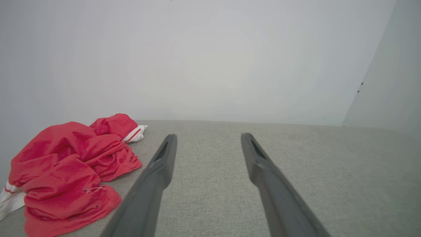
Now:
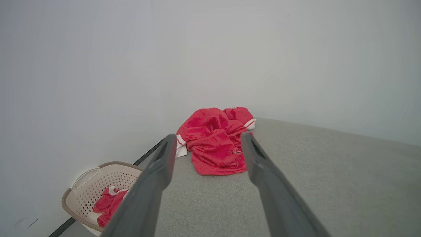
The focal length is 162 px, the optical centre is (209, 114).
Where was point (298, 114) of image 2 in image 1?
[205, 108]
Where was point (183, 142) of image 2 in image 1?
[13, 188]
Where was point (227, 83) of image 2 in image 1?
[120, 82]
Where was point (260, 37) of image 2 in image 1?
[147, 24]
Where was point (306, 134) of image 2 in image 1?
[204, 134]
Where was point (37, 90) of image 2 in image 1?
out of view
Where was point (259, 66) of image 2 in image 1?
[153, 59]
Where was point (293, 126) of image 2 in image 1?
[192, 125]
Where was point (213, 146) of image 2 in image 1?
[53, 189]
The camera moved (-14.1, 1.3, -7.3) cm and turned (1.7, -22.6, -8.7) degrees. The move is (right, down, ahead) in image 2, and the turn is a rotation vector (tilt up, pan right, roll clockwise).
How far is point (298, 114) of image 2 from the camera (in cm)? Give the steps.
In image 1: (205, 108)
Lens distortion: small
With the camera's turn undone = (205, 108) rotated by (-1.7, 22.6, 8.7) degrees = (272, 117)
Parallax in x = 272 - 298 = -26 px
Pixels from centre = 272 - 209 = 63 px
Depth = (focal length · move right - pixels from centre · move ahead) / parallax = (162 · (-14.1) - 63 · (-7.3)) / (-26) = (-2284.2 - (-459.9)) / (-26) = -1824.3 / (-26) = 70.2 cm
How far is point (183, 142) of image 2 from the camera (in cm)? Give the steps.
In image 1: (13, 188)
Lens distortion: too large to triangulate
Depth ≈ 39.2 cm
